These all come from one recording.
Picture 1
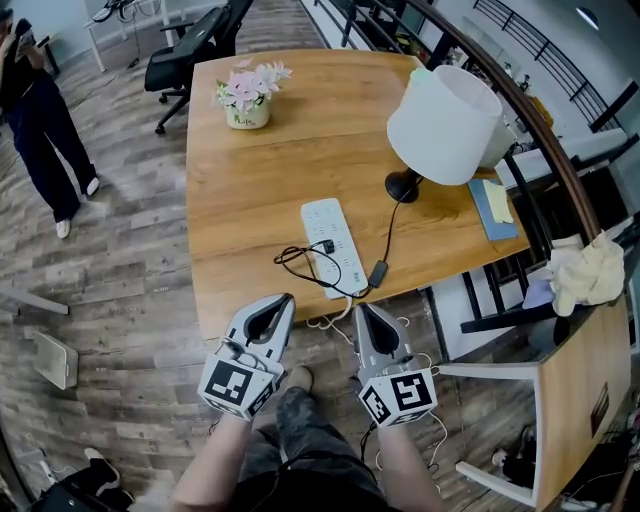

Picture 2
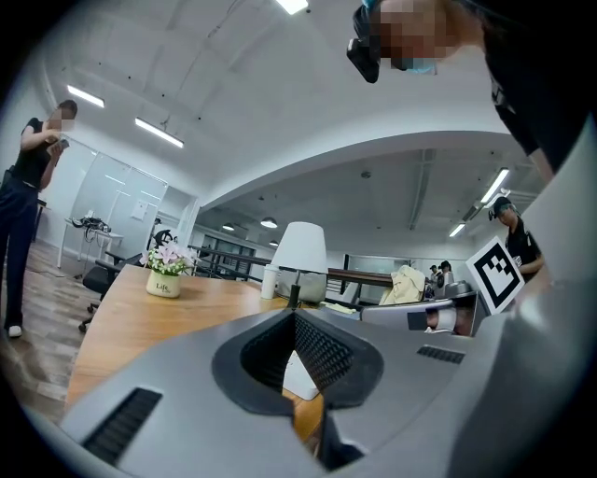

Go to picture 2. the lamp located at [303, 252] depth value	446 millimeters
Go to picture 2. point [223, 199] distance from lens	2919 millimeters
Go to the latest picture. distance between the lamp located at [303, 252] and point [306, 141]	1755 millimeters
